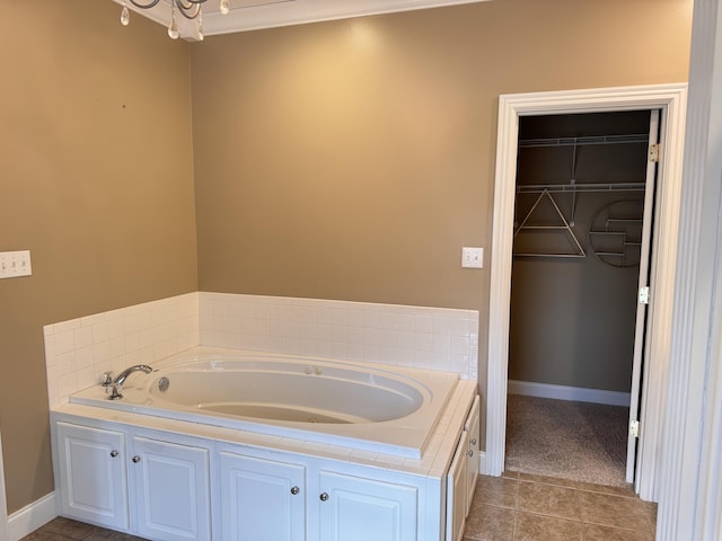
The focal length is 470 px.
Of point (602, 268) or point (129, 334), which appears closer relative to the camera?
point (129, 334)

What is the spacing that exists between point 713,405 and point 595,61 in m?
2.30

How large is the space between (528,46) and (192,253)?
245 cm

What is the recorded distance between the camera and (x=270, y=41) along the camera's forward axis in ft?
9.77

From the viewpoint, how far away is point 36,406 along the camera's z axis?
2.27 m

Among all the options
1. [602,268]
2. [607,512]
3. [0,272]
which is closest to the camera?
[0,272]

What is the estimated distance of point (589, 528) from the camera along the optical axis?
2303mm

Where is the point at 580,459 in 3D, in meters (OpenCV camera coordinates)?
(1.38, 1.19, 2.96)

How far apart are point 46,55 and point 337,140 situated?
59.9 inches

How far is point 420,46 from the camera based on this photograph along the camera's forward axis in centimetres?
270

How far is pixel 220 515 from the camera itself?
2.05m

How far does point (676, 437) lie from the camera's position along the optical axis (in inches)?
29.2

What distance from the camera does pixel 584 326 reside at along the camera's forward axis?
387 centimetres

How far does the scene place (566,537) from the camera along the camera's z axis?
224cm

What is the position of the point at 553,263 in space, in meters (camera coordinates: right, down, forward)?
(1.59, -0.06, 3.91)

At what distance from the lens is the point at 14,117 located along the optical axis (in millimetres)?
2105

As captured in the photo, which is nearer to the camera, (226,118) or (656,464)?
(656,464)

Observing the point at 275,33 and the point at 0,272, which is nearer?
the point at 0,272

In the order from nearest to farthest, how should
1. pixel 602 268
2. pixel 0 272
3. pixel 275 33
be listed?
pixel 0 272 → pixel 275 33 → pixel 602 268

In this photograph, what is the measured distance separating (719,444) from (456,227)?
2158 mm

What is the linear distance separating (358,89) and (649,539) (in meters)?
2.79

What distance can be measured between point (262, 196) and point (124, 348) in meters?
1.24

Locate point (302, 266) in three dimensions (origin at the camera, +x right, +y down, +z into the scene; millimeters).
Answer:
(-379, -26, 3078)
